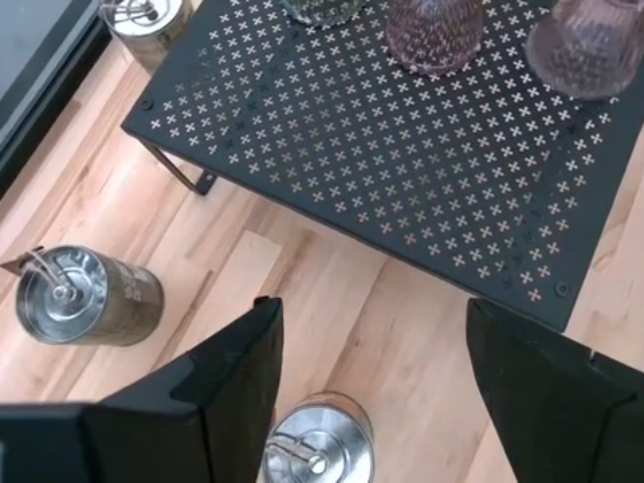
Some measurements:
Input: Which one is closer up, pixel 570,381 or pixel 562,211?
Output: pixel 570,381
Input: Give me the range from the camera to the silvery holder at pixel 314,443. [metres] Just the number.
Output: 0.287
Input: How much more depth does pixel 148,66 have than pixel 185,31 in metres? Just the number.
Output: 0.108
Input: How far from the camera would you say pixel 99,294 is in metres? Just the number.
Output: 0.333
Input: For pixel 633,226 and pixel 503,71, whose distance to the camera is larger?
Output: pixel 633,226
